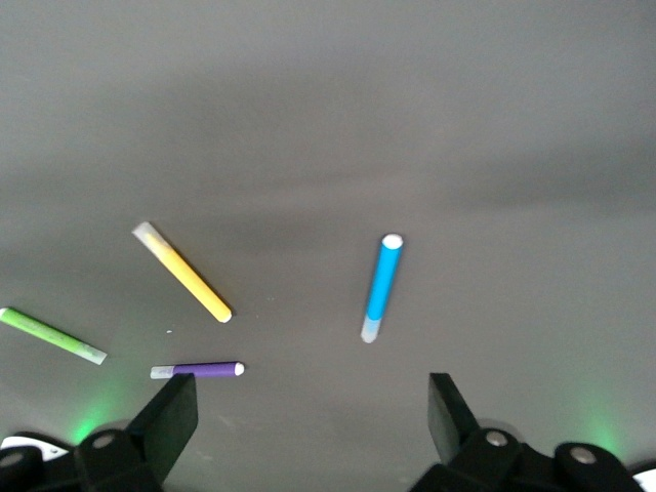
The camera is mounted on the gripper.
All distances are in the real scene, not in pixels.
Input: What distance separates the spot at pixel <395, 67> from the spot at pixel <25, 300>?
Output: 18.5 inches
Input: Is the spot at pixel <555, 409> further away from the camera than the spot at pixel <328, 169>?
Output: yes
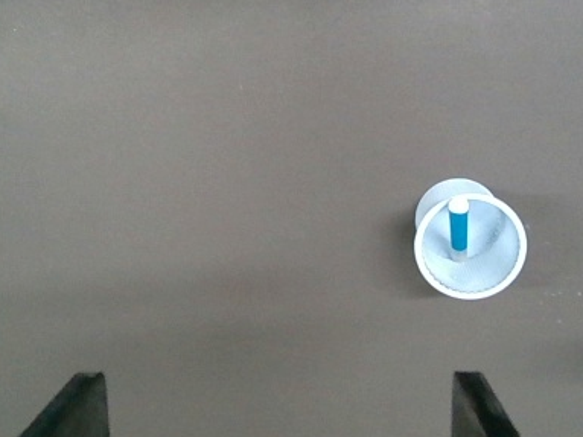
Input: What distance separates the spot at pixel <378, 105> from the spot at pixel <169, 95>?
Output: 8.1 inches
